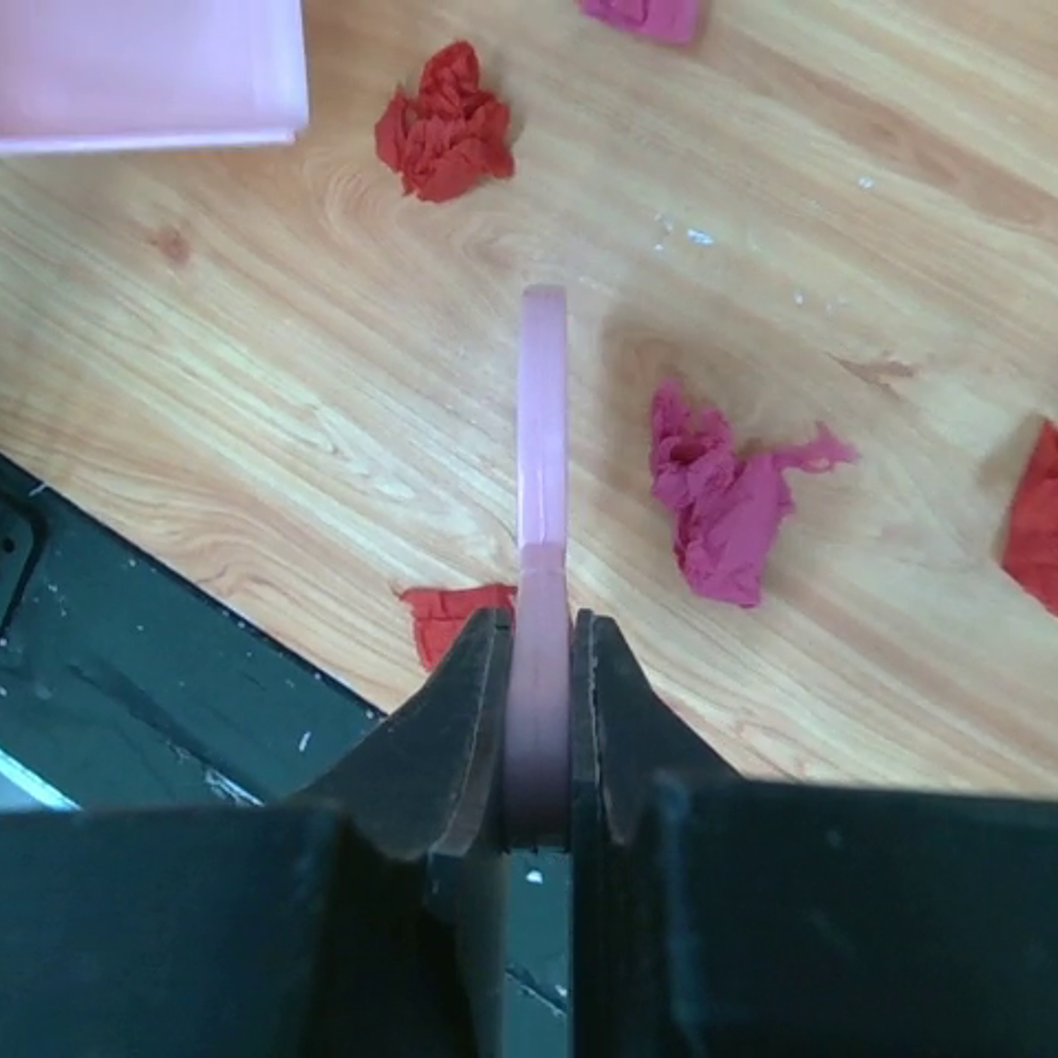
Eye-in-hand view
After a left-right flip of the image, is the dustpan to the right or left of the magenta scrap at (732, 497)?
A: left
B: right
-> B
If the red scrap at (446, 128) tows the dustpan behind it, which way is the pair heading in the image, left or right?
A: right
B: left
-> A
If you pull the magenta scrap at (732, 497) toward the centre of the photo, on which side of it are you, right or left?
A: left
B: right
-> A
